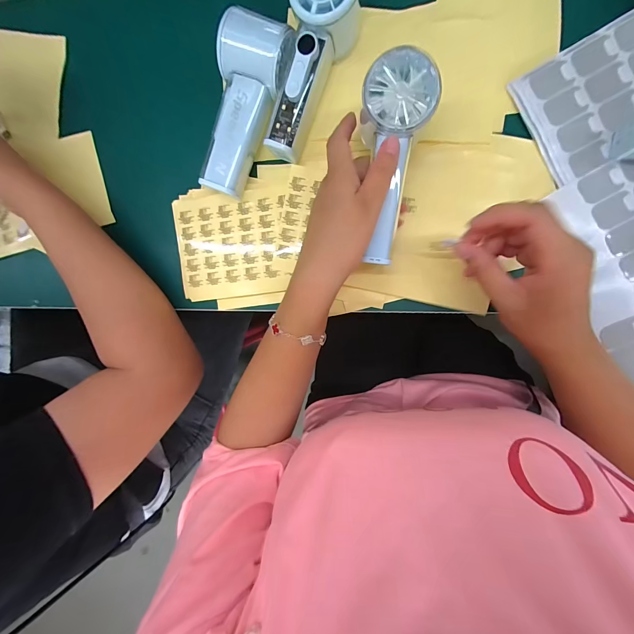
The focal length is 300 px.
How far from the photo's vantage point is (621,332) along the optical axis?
0.902 feet

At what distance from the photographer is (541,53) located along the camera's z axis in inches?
10.38

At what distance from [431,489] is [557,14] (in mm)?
409

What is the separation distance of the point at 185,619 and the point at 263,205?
0.313m

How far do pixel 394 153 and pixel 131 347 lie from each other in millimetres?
282

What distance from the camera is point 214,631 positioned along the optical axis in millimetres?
166

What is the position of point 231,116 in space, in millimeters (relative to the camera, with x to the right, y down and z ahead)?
(-79, -185, 274)

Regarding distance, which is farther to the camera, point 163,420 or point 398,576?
point 163,420

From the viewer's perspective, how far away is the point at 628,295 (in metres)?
0.266

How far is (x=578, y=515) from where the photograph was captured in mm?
164

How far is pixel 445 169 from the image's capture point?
0.278m

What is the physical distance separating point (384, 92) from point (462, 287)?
0.177 m

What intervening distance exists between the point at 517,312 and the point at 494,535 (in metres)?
0.149

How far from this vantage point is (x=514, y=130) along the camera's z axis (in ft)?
0.905

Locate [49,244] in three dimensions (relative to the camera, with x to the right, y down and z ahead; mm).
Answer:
(-252, -69, 283)

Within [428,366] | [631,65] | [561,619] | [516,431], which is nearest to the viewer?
[561,619]

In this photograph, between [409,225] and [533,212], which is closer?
[533,212]

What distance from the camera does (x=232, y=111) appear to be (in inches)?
10.75

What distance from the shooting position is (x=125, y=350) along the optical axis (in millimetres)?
282

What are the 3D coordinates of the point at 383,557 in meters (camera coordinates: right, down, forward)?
(0.038, 0.138, 0.174)

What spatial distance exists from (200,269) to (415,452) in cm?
27.0

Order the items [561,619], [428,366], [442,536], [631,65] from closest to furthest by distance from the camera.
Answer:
[561,619], [442,536], [631,65], [428,366]

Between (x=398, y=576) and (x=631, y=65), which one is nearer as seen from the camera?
(x=398, y=576)
